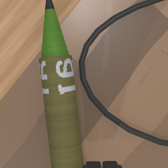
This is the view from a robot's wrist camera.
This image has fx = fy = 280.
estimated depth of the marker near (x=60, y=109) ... 14 centimeters
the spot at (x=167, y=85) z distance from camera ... 16 centimeters
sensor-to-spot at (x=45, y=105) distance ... 14 centimeters
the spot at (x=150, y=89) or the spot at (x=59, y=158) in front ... the spot at (x=59, y=158)
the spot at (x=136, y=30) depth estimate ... 16 centimeters
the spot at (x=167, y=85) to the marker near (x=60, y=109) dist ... 7 centimeters
